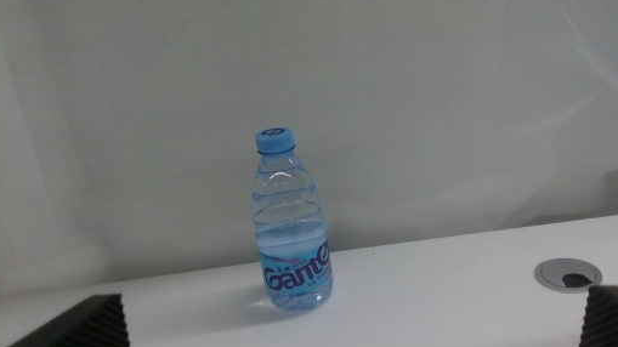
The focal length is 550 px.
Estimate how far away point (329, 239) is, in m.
0.635
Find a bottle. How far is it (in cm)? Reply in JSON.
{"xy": [290, 225], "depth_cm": 48.2}
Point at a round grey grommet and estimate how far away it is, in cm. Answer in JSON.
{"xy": [568, 276], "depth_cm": 50.2}
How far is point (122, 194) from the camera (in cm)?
59.7
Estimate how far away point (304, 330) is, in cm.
48.0
